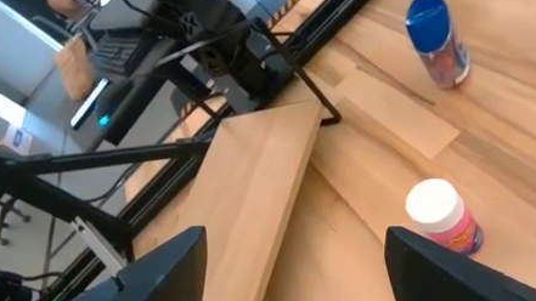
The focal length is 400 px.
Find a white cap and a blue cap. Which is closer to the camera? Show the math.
White cap: at (434, 203), depth ≈ 29.2 cm
Blue cap: at (429, 12), depth ≈ 38.6 cm
Compare the depths: 29.2 < 38.6
Closer to the camera: white cap
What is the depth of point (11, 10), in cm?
454.1
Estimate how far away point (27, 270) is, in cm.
321.8
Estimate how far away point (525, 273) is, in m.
0.300
